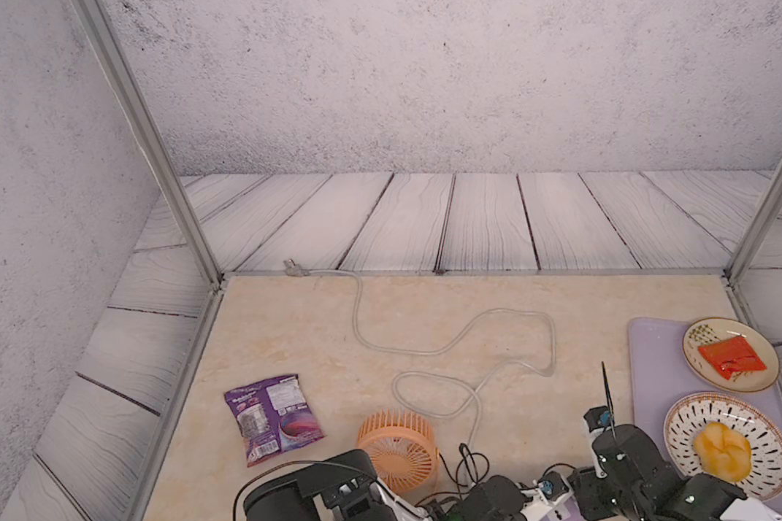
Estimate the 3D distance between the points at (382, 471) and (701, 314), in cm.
74.8
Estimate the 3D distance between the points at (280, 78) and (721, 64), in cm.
74.3
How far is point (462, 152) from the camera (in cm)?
104.5
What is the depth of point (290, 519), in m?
0.495
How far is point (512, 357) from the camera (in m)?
1.093
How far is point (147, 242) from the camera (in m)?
1.021
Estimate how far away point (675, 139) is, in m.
1.022
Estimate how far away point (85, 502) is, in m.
0.835
